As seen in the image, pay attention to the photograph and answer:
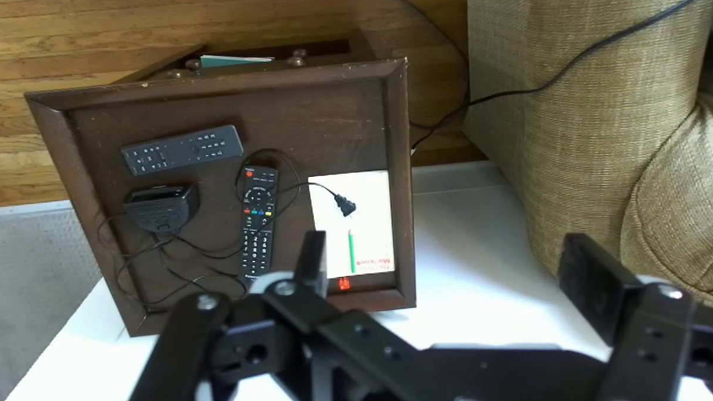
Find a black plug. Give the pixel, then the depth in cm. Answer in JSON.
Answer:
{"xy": [344, 206], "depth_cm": 68.2}

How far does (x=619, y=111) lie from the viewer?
1.944 feet

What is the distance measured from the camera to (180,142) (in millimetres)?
615

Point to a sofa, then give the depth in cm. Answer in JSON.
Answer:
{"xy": [570, 131], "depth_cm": 64.0}

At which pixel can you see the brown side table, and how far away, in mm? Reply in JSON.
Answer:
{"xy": [333, 125], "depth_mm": 634}

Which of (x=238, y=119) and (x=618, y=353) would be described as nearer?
(x=618, y=353)

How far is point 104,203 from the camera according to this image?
67.8 cm

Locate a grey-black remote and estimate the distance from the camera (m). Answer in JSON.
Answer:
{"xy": [182, 150], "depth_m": 0.621}

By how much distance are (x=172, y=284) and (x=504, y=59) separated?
811 mm

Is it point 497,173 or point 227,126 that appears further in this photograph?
point 497,173

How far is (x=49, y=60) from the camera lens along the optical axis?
4.034 feet

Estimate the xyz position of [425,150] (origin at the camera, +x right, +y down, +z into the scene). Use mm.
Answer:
(217, -157, 1362)

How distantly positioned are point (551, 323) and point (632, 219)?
232 millimetres

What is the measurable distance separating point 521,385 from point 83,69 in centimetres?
147.0

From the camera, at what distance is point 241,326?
0.109m

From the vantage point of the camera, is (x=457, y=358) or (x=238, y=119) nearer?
(x=457, y=358)

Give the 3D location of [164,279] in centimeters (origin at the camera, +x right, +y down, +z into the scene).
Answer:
(-32.9, 13.5, 74.9)

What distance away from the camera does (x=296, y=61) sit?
25.94 inches

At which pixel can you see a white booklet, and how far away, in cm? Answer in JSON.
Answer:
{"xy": [369, 231], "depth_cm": 70.9}

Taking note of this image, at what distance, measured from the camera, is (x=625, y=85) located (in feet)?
1.897

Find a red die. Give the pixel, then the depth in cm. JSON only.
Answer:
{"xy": [343, 284], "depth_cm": 75.5}

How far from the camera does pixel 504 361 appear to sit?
0.300 feet

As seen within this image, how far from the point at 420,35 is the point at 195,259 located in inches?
34.09
